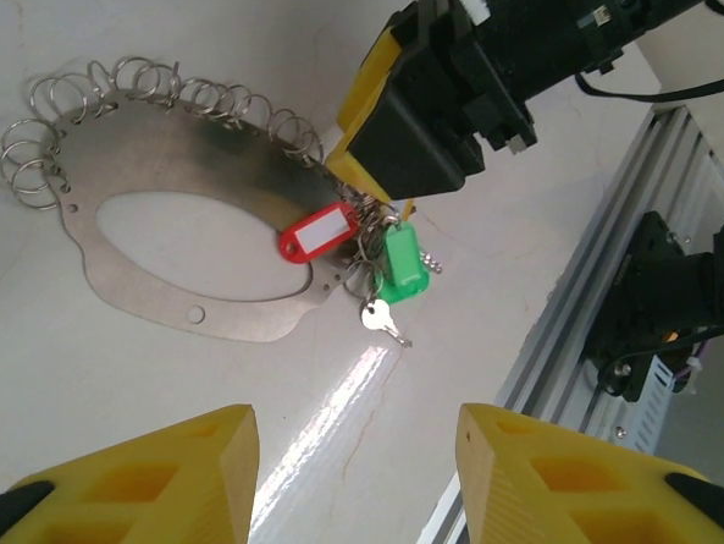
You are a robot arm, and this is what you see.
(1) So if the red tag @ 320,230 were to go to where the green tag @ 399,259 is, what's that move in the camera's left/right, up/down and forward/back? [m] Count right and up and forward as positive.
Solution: (0.047, -0.017, 0.015)
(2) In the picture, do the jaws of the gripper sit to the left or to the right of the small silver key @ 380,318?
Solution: left
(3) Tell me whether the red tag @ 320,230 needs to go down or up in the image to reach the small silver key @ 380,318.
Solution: down
